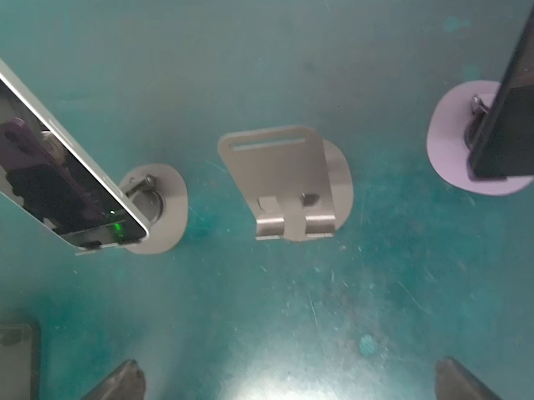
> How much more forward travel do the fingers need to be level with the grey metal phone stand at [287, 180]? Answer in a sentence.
The grey metal phone stand at [287, 180] is 10.7 centimetres ahead.
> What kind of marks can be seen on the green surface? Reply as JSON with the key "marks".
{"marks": "scratches and scuffs"}
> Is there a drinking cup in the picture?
No, there isn't.
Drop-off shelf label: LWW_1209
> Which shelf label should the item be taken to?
The item should go to the shelf labelled LWW_1209.
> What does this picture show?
It shows a worn green surface from above with an empty metal stand in the middle, a stand holding a phone on the left, and a light purple stand with a dark object on the right.
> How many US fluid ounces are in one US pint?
16 fluid ounces
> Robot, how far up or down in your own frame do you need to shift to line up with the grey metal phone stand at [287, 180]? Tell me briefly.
About 1.9 centimetres up.
